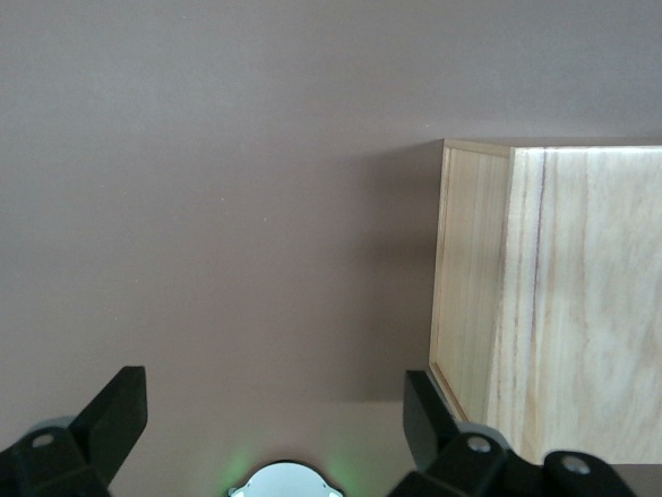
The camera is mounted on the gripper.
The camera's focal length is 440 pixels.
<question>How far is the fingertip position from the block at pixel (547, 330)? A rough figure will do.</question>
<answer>15 in</answer>
